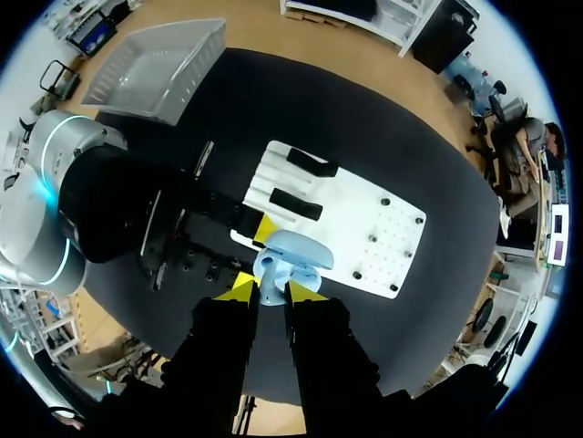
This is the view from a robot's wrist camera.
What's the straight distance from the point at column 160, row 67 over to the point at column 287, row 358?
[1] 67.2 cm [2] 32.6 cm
1
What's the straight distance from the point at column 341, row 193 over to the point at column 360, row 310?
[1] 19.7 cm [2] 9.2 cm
1
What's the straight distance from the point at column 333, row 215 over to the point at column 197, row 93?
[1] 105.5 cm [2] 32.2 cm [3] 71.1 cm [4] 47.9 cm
2
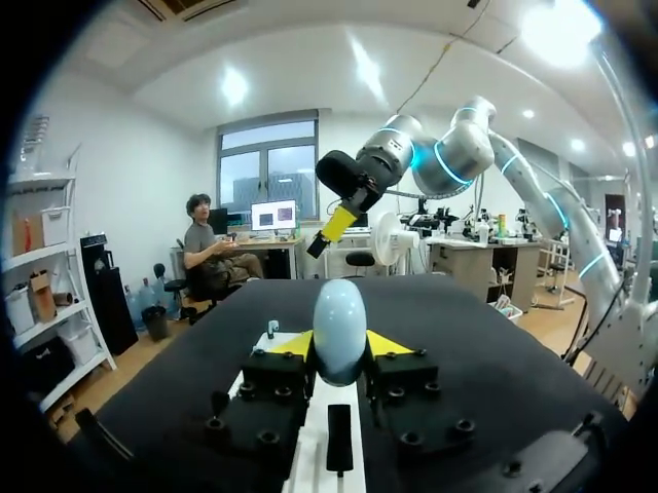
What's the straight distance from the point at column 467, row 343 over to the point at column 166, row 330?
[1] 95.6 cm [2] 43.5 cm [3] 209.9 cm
3
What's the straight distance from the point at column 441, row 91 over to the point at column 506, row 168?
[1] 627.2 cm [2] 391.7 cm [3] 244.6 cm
3
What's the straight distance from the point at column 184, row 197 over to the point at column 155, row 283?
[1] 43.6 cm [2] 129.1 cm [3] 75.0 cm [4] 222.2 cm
2
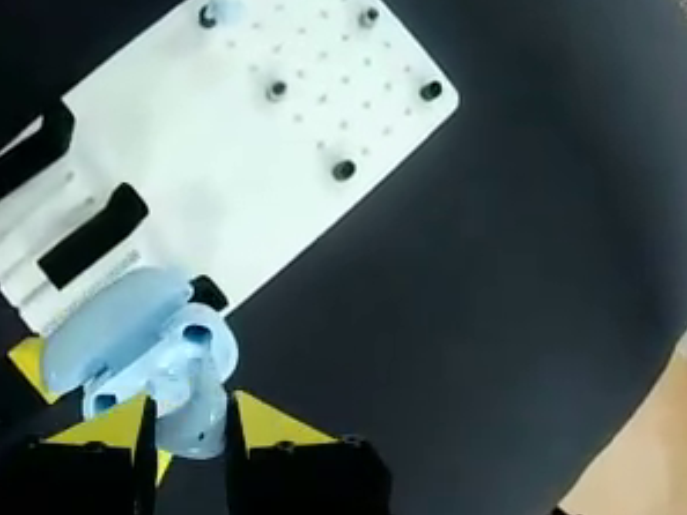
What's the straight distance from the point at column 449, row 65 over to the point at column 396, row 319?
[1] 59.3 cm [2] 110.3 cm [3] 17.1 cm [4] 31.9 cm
3
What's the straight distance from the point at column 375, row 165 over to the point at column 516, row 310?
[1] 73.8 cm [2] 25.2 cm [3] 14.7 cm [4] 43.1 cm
3
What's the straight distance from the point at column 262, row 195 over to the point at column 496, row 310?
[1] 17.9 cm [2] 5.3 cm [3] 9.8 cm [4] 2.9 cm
1
